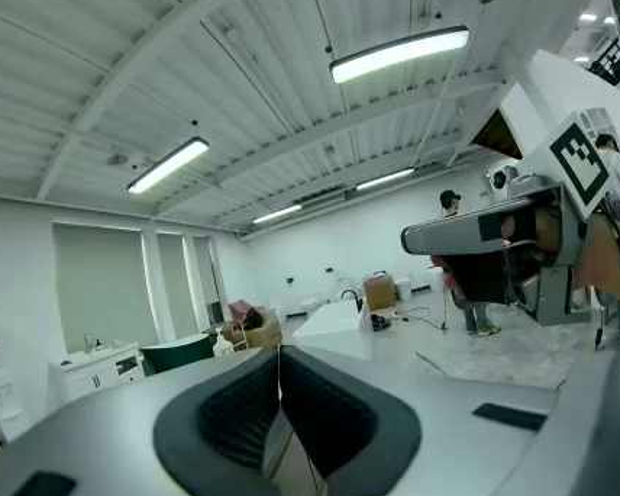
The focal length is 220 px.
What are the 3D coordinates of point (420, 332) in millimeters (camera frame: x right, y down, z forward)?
(1529, 1139, 2807)

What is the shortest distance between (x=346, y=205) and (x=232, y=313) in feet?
12.033

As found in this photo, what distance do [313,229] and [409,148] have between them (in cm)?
287.8

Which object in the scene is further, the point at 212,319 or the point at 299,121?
the point at 212,319

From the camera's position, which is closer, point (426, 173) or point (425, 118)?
point (425, 118)

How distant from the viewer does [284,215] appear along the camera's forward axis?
5.502 metres

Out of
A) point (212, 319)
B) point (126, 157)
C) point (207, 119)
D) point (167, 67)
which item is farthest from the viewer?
point (212, 319)

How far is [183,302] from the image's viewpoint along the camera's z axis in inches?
140.71

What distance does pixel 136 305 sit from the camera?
2660 mm

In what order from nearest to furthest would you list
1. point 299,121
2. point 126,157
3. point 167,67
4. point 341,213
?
point 167,67 → point 126,157 → point 299,121 → point 341,213

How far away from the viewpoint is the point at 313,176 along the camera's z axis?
3.983m

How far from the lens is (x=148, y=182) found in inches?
72.44

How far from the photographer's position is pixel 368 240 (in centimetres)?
530.6

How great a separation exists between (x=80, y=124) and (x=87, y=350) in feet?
8.105

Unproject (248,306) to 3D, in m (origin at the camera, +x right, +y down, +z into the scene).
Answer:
(-1.372, 1.349, 4.735)

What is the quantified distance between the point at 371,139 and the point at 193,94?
2.612 metres

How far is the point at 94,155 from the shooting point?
4.836 feet

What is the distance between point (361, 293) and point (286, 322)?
1.950 metres

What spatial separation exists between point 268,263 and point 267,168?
313.0 centimetres

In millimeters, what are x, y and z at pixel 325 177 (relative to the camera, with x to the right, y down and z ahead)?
(306, -1322, 4045)

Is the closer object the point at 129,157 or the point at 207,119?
the point at 129,157

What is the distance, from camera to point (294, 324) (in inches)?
192.77

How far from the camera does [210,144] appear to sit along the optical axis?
7.005 ft
